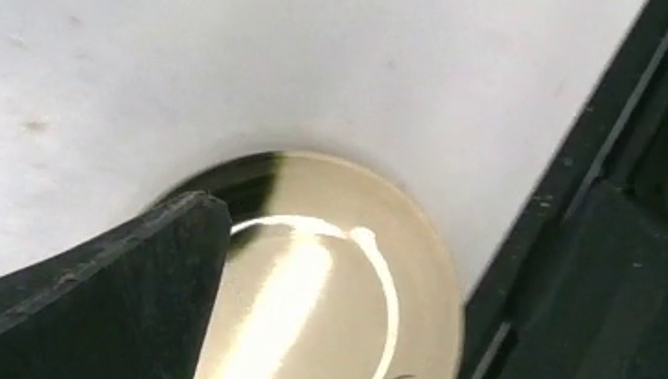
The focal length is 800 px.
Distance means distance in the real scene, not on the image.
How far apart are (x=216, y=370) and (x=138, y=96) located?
0.12 m

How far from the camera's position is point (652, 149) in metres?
0.39

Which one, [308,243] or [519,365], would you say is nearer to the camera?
[308,243]

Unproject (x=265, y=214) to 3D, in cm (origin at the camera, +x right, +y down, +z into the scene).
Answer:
(-2.6, 1.0, 34.4)

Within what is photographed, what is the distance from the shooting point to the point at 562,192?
38.6 centimetres

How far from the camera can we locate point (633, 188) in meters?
0.39

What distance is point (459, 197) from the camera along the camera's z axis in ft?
1.22

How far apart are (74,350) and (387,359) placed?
266 mm

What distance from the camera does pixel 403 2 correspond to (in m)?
0.36

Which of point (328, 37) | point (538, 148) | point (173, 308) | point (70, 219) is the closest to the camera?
point (173, 308)

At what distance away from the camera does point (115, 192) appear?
33.6 centimetres

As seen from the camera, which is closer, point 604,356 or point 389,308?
point 389,308

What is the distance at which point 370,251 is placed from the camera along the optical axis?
356 mm

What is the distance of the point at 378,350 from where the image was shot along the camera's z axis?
35.9 centimetres

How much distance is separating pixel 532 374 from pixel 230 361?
0.471ft

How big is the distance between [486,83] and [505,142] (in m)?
0.03

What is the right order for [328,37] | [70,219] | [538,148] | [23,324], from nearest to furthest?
[23,324]
[70,219]
[328,37]
[538,148]

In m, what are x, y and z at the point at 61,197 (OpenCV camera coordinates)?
(-0.102, 0.002, 0.332)

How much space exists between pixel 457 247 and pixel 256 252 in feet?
0.30

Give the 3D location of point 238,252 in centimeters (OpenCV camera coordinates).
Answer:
(-3.7, 2.5, 34.3)

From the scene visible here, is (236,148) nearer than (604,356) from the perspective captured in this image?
Yes

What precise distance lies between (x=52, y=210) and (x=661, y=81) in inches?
11.55

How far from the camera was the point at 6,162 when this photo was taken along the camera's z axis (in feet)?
1.07
